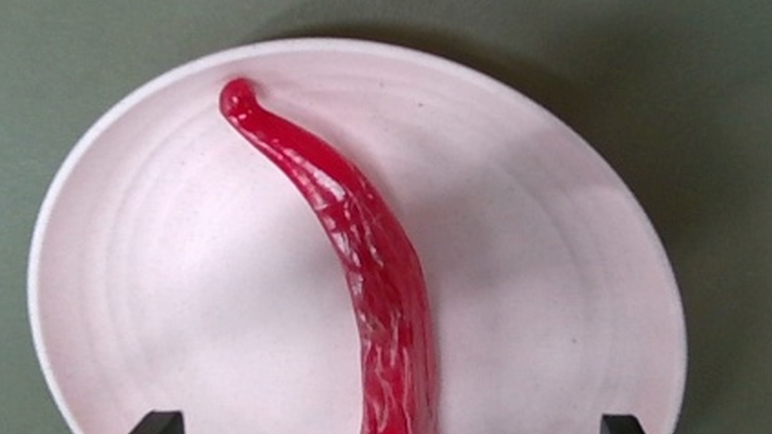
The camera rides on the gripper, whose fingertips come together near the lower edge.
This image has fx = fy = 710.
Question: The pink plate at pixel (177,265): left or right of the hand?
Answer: left

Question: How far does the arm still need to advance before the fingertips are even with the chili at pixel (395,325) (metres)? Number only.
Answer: 0.045

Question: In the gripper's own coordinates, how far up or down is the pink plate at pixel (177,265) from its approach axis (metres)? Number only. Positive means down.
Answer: -0.024

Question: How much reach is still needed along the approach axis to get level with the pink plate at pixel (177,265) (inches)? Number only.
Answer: 2.5

